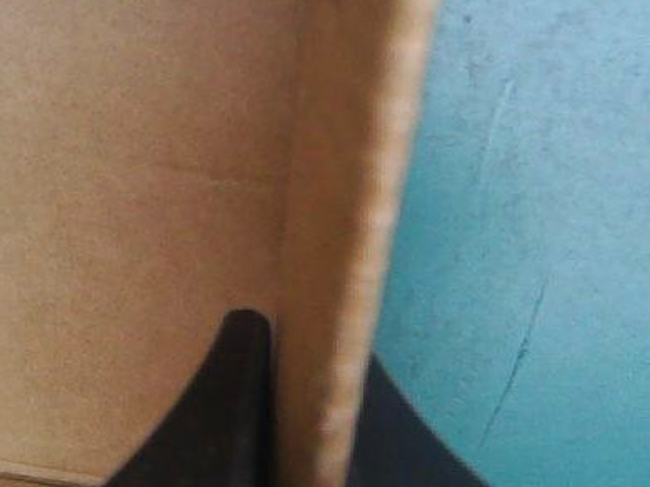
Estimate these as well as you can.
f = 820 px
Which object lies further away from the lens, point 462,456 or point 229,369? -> The farther one is point 462,456.
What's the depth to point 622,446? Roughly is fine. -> It's 22 centimeters away.
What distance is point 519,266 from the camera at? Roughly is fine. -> Maybe 20 centimeters.
